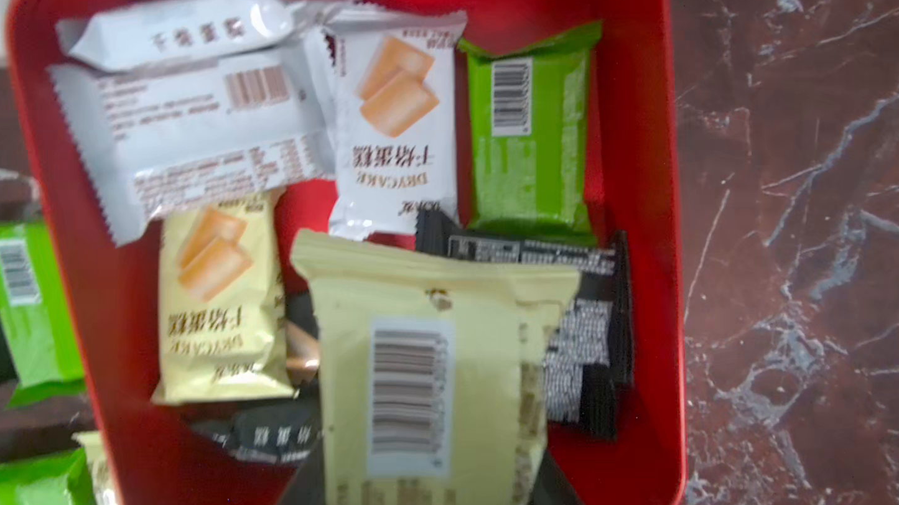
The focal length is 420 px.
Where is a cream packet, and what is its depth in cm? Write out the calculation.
Location: (222, 303)
Edges: (158, 303), (284, 293)
Size in pixels = sqrt((284 - 158)**2 + (303 - 293)**2) = 126 px
True size ~ 4.7 cm
Distance = focal length * true size / size in pixels = 420 * 4.7 / 126 = 15.7 cm
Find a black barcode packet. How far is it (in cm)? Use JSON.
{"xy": [591, 357], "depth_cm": 15.4}
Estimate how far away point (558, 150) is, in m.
0.159
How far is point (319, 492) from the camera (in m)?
0.076
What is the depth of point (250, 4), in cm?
12.4
